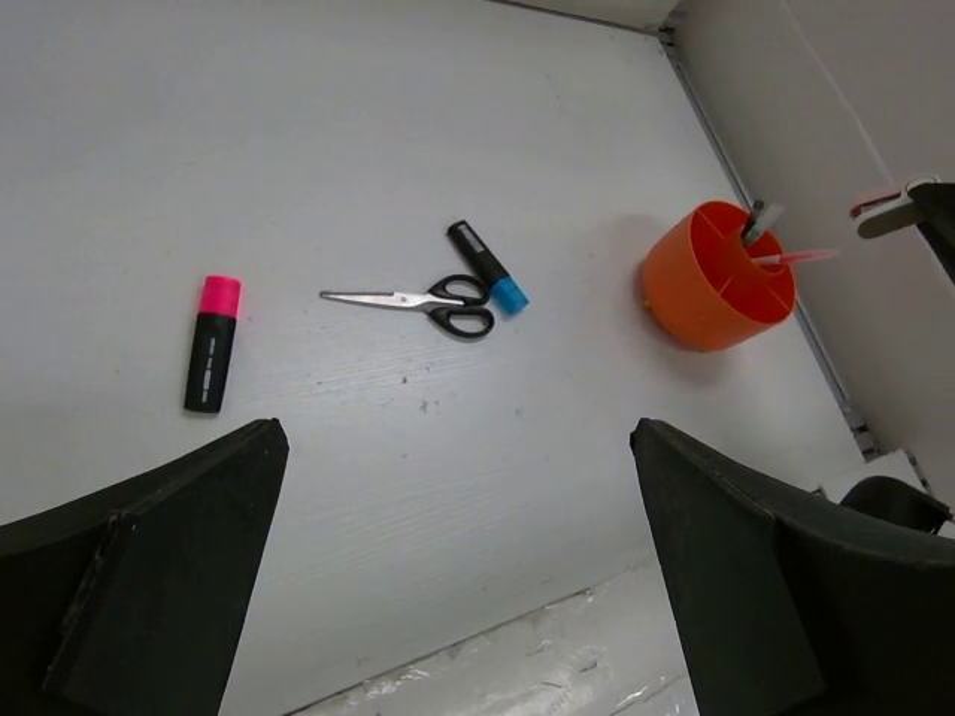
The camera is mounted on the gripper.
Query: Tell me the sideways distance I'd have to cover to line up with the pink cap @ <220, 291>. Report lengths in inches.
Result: 7 inches left
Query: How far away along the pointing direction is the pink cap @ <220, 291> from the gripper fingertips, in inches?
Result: 9 inches
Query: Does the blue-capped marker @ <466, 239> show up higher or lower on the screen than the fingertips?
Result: higher
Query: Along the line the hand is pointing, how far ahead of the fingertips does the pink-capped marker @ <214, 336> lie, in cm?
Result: 20 centimeters
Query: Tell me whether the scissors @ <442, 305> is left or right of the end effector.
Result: left
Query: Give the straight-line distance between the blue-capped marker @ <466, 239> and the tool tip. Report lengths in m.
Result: 0.43 meters
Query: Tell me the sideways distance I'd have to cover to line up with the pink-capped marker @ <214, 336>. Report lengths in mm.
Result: 187 millimeters left
